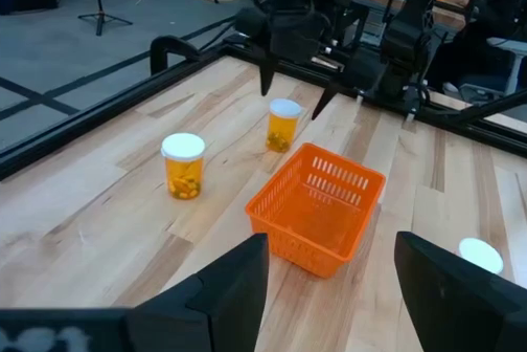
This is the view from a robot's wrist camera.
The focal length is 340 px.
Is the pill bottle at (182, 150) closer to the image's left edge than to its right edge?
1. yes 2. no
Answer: 1.
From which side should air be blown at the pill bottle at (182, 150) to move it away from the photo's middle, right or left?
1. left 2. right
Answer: 2.
